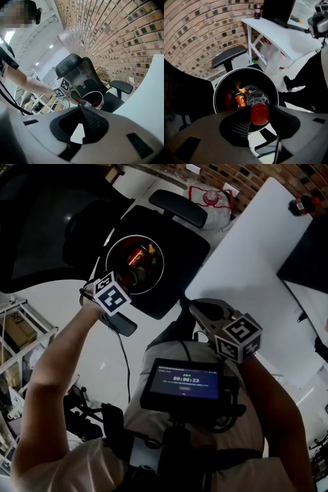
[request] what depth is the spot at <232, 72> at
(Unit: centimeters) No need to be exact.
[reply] 21
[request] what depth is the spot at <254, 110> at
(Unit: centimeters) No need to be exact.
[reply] 8
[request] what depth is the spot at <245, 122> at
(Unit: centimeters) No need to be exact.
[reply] 8
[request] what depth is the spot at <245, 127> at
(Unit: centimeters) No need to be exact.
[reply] 8
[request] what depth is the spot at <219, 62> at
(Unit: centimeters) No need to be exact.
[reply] 34
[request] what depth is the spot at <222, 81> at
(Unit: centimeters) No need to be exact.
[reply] 21
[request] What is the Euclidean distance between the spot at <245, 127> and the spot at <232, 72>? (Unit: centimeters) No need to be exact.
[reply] 18
